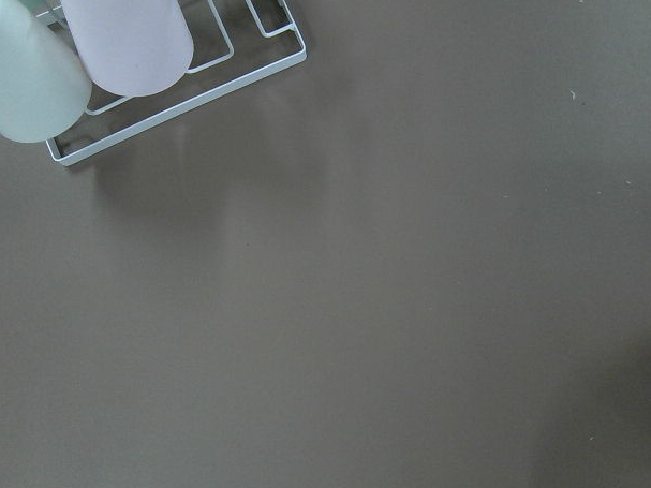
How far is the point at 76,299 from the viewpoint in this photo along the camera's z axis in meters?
0.401

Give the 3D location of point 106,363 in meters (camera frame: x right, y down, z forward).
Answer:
(-0.173, 0.094, 0.393)

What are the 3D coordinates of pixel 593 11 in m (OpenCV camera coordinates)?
(0.229, -0.199, 0.426)

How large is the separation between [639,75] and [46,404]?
0.552 metres

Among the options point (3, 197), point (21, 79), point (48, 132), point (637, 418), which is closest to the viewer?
point (21, 79)

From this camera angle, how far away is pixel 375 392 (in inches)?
15.20

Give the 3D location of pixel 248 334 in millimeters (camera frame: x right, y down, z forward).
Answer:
(-61, 71, 394)

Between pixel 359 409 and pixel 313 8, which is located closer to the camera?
pixel 359 409

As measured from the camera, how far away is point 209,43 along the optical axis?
428 mm

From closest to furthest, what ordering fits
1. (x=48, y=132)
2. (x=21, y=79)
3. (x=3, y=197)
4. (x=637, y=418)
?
(x=21, y=79) < (x=48, y=132) < (x=637, y=418) < (x=3, y=197)

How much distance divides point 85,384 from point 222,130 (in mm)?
232

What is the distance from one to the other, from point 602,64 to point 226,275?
0.358 meters

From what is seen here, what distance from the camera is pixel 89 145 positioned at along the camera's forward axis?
0.419 m

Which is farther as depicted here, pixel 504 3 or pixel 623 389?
pixel 504 3

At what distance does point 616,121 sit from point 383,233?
21.4cm

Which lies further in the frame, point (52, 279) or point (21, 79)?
point (52, 279)

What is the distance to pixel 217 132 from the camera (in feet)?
1.372

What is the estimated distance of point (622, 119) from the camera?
413 millimetres

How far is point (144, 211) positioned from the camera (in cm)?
41.0

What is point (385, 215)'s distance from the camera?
1.330ft

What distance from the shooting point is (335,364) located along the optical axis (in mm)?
390

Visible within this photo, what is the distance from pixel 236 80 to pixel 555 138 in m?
0.267

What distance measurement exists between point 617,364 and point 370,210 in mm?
224
